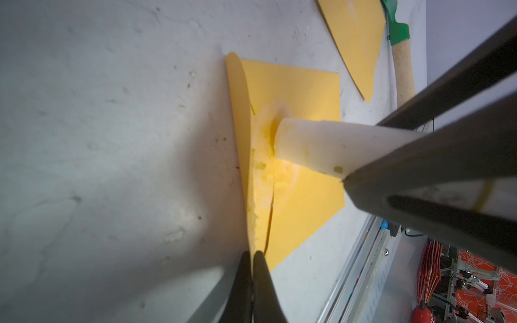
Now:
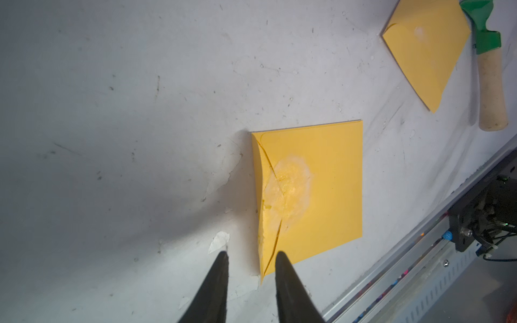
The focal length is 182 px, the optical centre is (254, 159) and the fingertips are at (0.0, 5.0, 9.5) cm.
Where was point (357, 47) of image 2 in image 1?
[290, 8]
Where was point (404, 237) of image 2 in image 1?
[357, 237]
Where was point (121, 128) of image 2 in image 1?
out of view
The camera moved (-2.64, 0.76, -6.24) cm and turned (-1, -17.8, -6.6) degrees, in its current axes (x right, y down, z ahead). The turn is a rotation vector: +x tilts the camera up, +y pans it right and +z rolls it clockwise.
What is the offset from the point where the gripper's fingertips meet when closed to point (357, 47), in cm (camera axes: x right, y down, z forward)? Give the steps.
In image 1: (290, 8)
Lens distortion: small
Without the rotation = (290, 8) rotated by (1, 17.8, 6.6) degrees = (377, -10)
Shift in y = -10 − 47 = -57 px
Pixels from centre = -10 − 159 = -169 px
Depth = (focal length × move down − pixels from centre × move ahead) / shift = (182 × 0.76 − (-169) × (-6.24)) / (-57) = (138.32 − 1054.56) / (-57) = -916.24 / (-57) = 16.1 cm
Right of the camera ≈ 9.2 cm
Down from the camera ≈ -9.3 cm
Offset = (right, down, depth) − fingertips = (9.2, -9.3, 16.1) − (0.0, 5.0, 9.5) = (9.2, -14.3, 6.6) cm
Would the fingertips close on that exact spot? no
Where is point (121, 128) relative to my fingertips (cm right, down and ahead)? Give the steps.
In image 1: out of view, so can't triangulate
Depth by eye ≈ 10.3 cm
Right of the camera ≈ -7.5 cm
Down from the camera ≈ -1.6 cm
Offset = (right, down, depth) − fingertips = (-7.5, -1.6, 10.3) − (0.0, 5.0, 9.5) = (-7.5, -6.6, 0.8) cm
Would the fingertips close on that exact spot? no
